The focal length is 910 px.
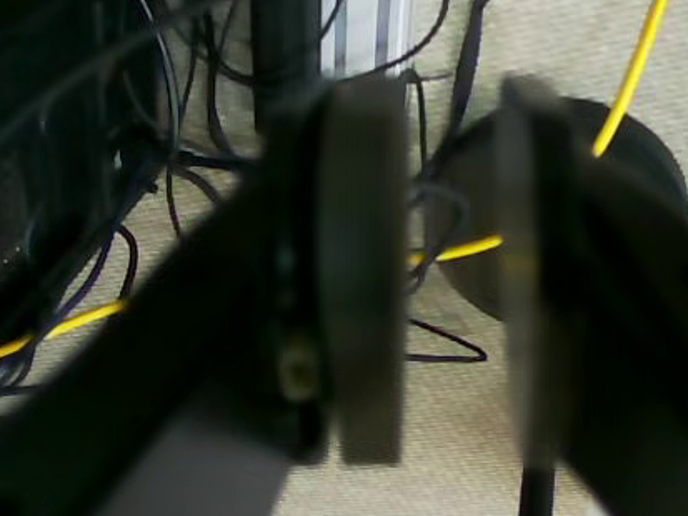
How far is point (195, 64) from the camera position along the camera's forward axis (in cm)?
65.6

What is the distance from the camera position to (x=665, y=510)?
78mm

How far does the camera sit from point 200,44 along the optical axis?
643 mm

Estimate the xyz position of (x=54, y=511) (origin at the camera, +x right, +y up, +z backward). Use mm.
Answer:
(-18, -16, -63)

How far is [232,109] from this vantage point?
2.242ft

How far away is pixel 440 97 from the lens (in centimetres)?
66.1

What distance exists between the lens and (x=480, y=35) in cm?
62.6

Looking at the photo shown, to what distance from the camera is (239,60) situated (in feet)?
2.145

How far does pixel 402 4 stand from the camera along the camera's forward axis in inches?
24.47

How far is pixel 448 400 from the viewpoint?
85.3 cm
